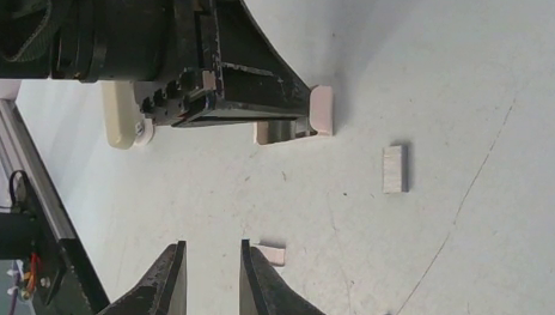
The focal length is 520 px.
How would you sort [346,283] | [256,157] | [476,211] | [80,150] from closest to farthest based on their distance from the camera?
[476,211] → [346,283] → [256,157] → [80,150]

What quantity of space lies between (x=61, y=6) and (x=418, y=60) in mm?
191

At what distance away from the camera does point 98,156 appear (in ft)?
1.852

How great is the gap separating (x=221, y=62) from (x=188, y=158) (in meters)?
0.182

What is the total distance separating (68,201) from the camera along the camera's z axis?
0.608 meters

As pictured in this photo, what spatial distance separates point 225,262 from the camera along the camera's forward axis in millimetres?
395

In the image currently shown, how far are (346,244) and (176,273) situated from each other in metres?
0.220

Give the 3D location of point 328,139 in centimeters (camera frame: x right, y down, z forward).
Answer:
(3.1, -1.1, 34.0)

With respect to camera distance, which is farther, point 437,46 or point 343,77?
point 343,77

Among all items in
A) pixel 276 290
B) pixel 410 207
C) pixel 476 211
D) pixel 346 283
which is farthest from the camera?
pixel 346 283

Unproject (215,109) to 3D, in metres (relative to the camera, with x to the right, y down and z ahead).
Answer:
(-0.033, -0.025, 0.270)

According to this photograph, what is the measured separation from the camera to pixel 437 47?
0.297 m

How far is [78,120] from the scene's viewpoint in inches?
24.09

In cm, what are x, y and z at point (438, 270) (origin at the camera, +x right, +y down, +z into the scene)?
(8.4, 6.0, 27.9)

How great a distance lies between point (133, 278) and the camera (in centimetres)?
48.7

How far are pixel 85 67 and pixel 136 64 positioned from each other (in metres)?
0.026

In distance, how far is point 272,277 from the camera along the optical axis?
11.2 cm

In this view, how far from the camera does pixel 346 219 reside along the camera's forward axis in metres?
0.323

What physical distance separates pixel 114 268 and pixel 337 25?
13.09 inches

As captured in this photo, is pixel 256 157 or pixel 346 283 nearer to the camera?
pixel 346 283

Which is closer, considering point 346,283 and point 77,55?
point 77,55

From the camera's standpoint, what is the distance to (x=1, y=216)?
2.007 ft

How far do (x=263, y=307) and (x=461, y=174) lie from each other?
0.682ft
